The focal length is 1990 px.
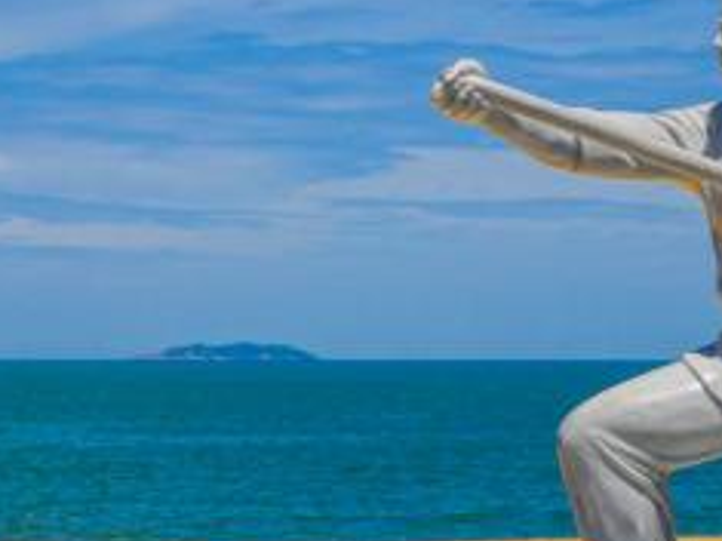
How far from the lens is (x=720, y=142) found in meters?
5.72

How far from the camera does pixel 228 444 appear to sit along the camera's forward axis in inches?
2505

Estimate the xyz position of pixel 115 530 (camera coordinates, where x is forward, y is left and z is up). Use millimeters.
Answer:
(37753, 4698, -4959)

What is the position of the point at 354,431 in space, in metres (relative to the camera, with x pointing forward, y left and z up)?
(70.55, 0.22, -5.74)

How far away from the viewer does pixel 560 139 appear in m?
5.70

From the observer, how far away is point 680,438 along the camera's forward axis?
556 centimetres

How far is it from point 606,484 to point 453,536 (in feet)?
103

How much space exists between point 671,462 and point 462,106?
1.16 meters

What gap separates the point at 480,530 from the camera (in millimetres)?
37295

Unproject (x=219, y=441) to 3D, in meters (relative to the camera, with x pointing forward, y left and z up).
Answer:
(65.38, 4.66, -5.63)

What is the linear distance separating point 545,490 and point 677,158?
40332 millimetres

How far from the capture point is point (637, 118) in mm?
5752

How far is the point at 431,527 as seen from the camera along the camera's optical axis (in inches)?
1506

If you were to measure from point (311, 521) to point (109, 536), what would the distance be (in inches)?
197

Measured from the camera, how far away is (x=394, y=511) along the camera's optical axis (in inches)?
1625

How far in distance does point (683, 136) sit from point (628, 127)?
192 millimetres

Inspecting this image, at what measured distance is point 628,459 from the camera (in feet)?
18.2

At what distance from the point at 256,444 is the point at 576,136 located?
58243 mm
